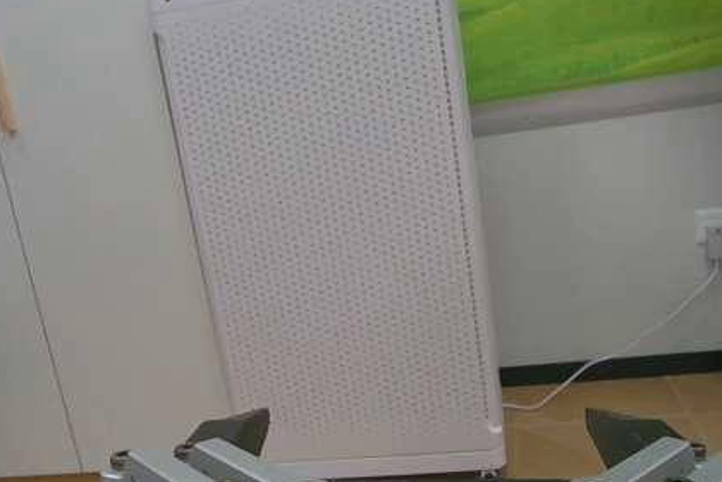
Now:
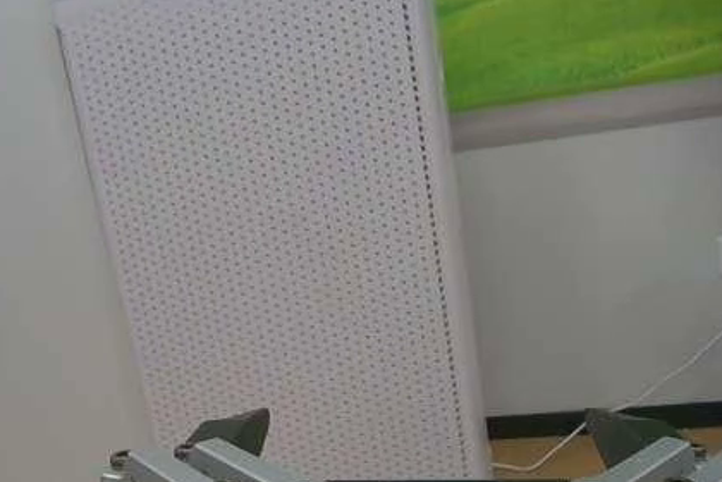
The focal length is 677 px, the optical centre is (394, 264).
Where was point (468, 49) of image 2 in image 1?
[481, 49]
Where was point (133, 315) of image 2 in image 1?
[214, 269]
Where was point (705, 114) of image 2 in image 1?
[682, 105]
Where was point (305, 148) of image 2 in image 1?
[358, 133]
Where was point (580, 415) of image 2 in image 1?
[576, 364]
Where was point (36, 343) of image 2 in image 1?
[129, 295]
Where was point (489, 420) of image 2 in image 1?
[501, 371]
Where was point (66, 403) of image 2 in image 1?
[152, 345]
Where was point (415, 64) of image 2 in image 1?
[446, 66]
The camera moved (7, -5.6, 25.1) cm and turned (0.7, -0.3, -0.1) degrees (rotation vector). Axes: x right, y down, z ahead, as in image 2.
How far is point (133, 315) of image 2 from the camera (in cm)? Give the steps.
In image 1: (214, 269)
Lens distortion: small
With the camera's turn undone = (214, 269) rotated by (-0.7, 0.3, 0.1) degrees = (218, 277)
Shift in x = 218 − 133 = 85 px
Pixels from centre = 218 − 394 = -176 px
Depth = (focal length × move right − pixels from centre × move ahead) ÷ shift = (677 × 7 − (-176) × 25.1) ÷ 85 = (4739 − (-4417.6)) ÷ 85 = 9156.6 ÷ 85 = 107.7 cm
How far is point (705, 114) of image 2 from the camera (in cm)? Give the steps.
In image 1: (682, 105)
Lens distortion: small
With the camera's turn undone = (682, 105) rotated by (-0.7, 0.3, 0.1) degrees = (686, 114)
Shift in x = 686 − 705 = -19 px
Pixels from centre = 686 − 394 = 292 px
Depth = (focal length × move right − pixels from centre × move ahead) ÷ shift = (677 × 7 − 292 × 25.1) ÷ (-19) = (4739 − 7329.2) ÷ (-19) = -2590.2 ÷ (-19) = 136.3 cm
